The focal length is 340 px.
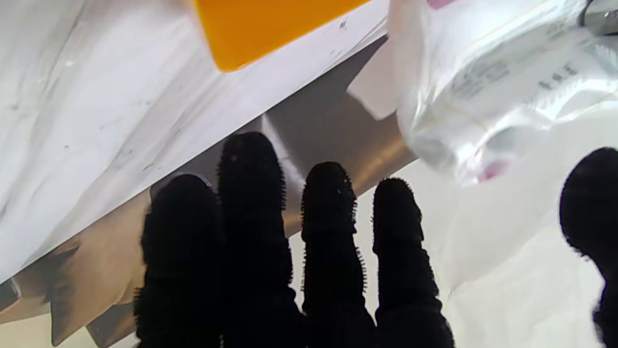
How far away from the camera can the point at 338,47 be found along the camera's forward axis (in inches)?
17.77

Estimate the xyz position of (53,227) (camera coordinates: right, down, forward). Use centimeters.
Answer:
(-31.1, 6.6, 43.1)

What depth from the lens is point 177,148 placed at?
0.444 metres

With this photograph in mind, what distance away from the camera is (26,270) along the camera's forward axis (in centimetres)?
52.7

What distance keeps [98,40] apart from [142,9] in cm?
3.3

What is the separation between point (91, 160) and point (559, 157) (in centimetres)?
59.0

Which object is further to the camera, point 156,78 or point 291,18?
point 156,78

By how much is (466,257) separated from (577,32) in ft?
1.345

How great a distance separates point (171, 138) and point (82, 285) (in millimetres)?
294

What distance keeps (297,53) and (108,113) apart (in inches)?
8.04

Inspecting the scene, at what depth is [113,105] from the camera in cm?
28.2

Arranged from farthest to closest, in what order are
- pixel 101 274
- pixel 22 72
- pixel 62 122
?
pixel 101 274
pixel 62 122
pixel 22 72

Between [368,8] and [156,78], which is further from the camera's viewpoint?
[368,8]

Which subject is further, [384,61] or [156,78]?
[384,61]

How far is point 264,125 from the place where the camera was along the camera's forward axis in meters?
0.524

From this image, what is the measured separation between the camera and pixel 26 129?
249 mm

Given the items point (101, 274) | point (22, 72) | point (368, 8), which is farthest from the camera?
point (101, 274)

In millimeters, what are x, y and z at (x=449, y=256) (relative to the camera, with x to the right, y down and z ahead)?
(203, 119, 472)

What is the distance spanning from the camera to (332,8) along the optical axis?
0.731ft

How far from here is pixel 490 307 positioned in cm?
45.8

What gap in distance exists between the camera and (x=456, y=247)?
473 mm

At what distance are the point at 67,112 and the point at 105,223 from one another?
0.322 m

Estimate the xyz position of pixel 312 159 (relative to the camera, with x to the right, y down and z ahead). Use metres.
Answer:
(0.006, -0.020, 0.507)
